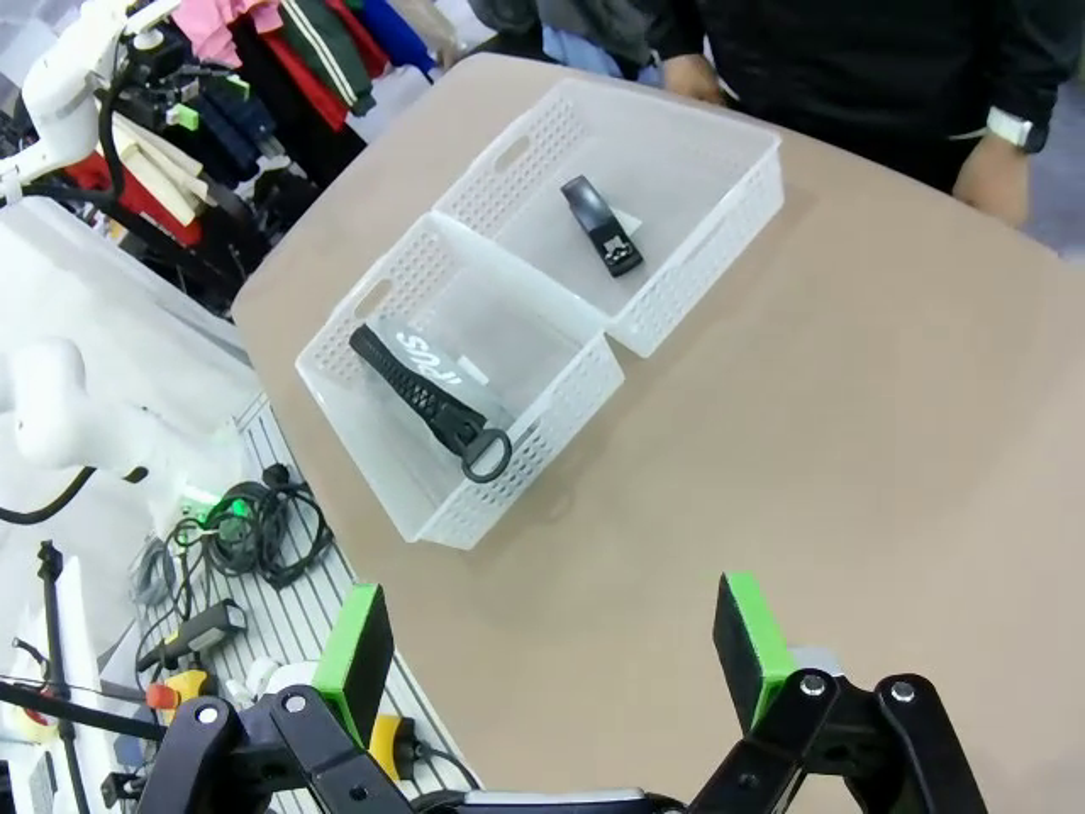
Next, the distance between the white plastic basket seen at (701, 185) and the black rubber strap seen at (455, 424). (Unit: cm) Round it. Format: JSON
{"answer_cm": 32}
